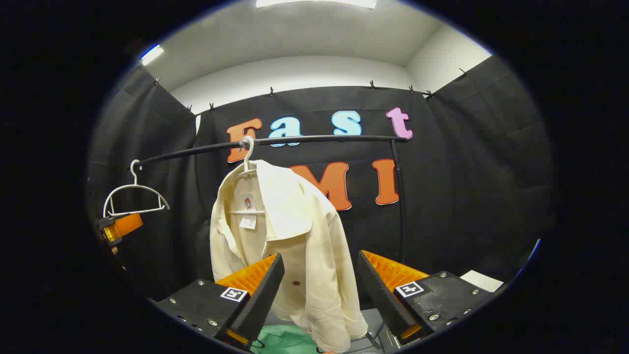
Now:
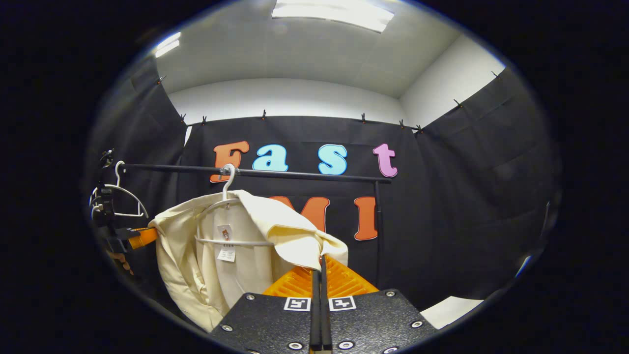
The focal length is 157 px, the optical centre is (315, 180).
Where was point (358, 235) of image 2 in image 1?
[379, 199]
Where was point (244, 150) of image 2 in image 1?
[257, 126]
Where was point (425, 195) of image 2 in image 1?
[442, 159]
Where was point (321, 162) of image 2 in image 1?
[336, 128]
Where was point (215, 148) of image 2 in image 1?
[228, 130]
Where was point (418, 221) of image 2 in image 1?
[437, 184]
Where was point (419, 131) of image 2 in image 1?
[430, 95]
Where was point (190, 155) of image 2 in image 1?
[204, 141]
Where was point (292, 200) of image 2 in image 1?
[311, 168]
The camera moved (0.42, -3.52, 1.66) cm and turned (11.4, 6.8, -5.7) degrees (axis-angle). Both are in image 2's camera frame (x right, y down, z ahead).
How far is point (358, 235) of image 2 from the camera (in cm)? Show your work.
Same point in image 1: (379, 199)
Lens distortion: too large to triangulate
Estimated depth ~ 88.4 cm
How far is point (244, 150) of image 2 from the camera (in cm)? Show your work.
Same point in image 1: (257, 126)
Lens distortion: too large to triangulate
Estimated depth ~ 107.8 cm
